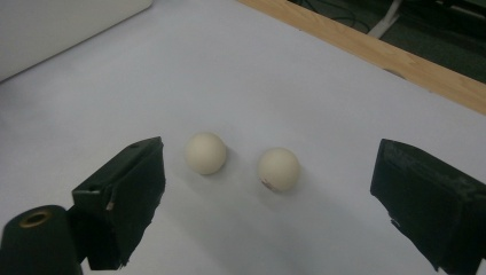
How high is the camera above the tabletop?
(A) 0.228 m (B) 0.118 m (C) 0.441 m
(A) 0.228 m
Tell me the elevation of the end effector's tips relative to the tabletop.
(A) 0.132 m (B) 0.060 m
(A) 0.132 m
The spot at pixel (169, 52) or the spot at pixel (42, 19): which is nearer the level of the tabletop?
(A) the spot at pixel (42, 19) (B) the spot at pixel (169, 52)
(B) the spot at pixel (169, 52)
